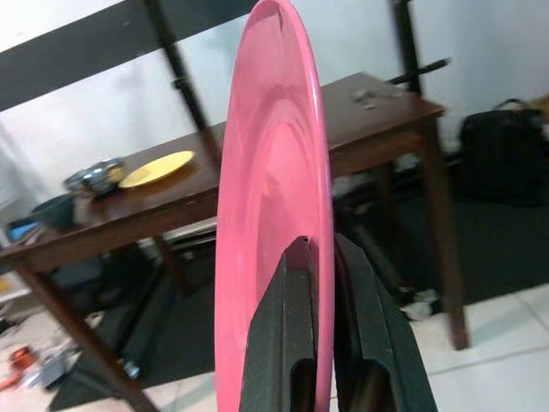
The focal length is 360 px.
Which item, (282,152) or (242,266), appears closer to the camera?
(282,152)

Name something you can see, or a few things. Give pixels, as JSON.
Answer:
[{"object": "black bag", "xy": [504, 155]}]

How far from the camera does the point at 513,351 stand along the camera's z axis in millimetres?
891

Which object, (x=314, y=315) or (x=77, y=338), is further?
(x=77, y=338)

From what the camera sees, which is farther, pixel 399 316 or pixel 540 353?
pixel 540 353

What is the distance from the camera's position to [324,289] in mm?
70

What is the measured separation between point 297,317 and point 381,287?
2.1 centimetres

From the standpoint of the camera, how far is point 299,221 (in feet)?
0.46

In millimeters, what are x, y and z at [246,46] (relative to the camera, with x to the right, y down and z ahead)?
(-13, -73, 164)

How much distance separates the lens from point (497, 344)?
3.019ft

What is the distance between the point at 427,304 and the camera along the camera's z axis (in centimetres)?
104.5

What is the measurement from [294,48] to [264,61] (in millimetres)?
43

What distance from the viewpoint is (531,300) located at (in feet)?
3.27

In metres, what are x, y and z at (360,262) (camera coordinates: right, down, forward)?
(0.020, 0.013, 0.086)

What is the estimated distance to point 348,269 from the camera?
0.08 m

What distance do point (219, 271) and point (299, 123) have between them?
0.388 feet

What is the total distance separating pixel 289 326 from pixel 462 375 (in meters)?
1.01

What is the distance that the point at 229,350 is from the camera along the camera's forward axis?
19.5 centimetres
